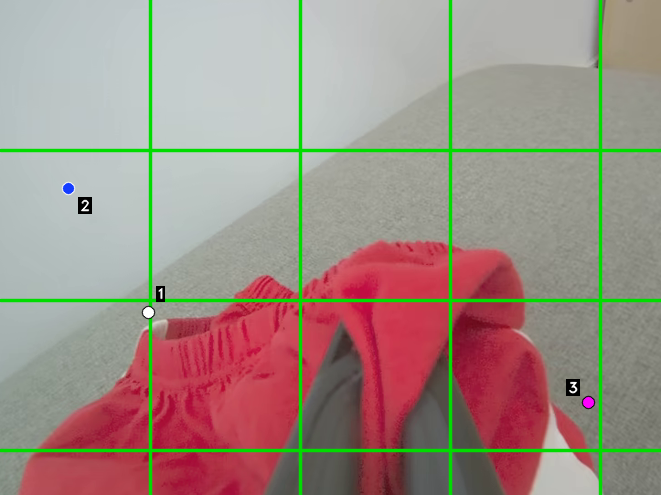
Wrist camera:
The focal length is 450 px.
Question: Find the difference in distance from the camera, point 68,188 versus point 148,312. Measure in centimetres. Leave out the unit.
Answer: 11.0

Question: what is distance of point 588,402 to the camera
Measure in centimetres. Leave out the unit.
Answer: 15.8

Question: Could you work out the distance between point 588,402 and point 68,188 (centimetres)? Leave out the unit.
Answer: 39.8

